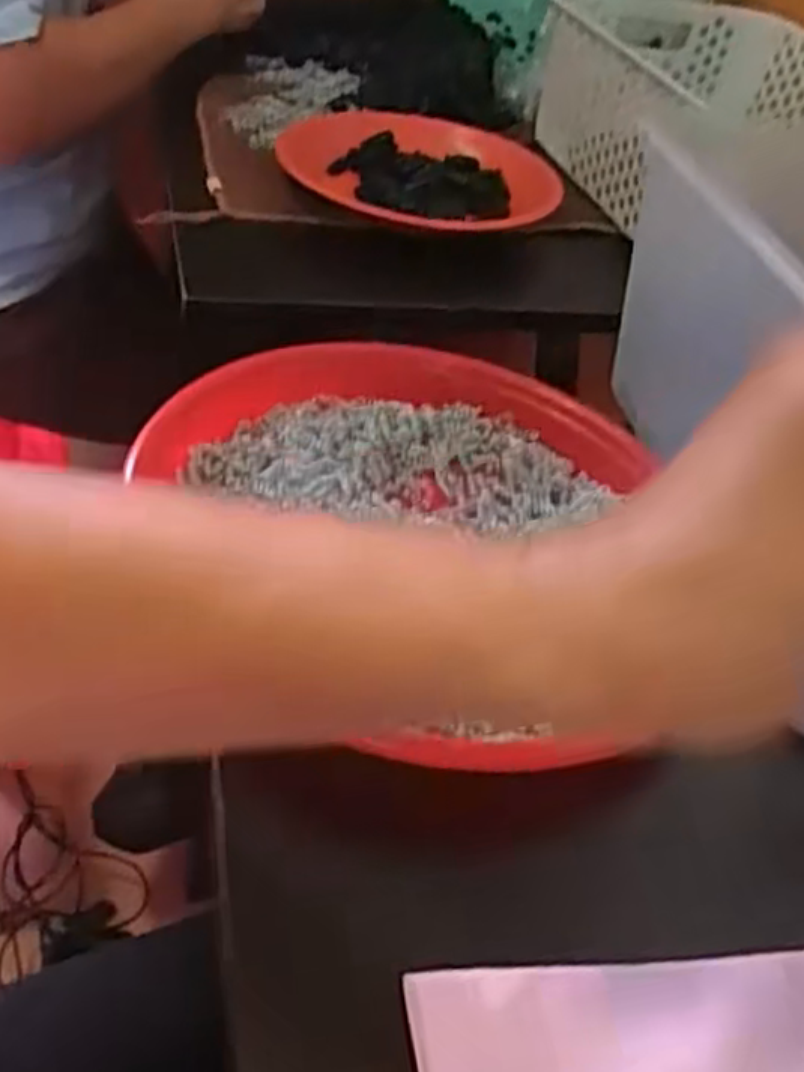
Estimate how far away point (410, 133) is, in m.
0.709
